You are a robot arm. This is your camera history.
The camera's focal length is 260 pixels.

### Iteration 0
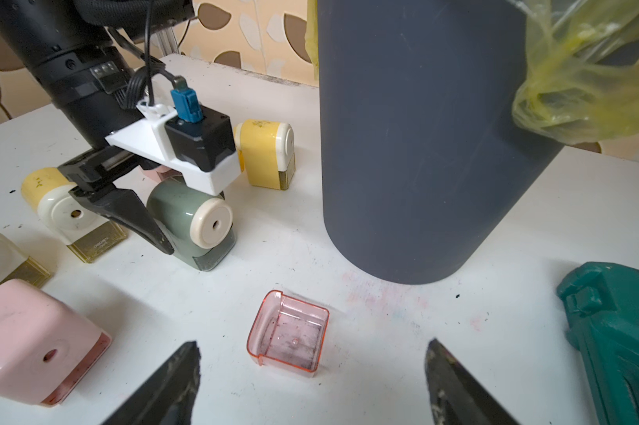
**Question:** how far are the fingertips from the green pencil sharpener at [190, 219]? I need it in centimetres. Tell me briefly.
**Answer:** Roughly 18.8 cm.


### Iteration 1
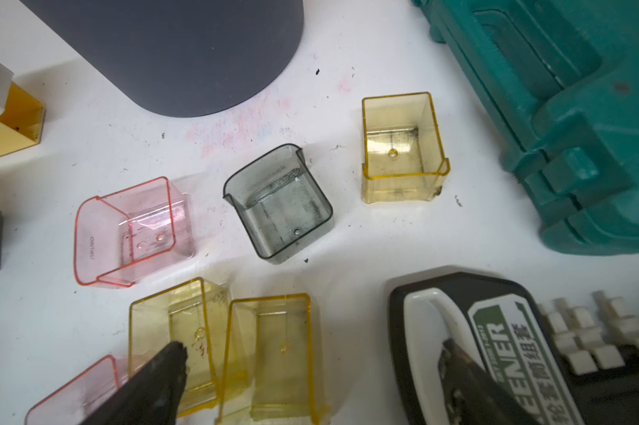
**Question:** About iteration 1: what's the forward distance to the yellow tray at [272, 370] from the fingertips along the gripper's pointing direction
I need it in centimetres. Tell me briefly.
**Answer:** 3.5 cm ahead.

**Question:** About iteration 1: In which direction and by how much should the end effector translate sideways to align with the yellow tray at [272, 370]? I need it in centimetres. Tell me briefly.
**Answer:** About 2.4 cm left.

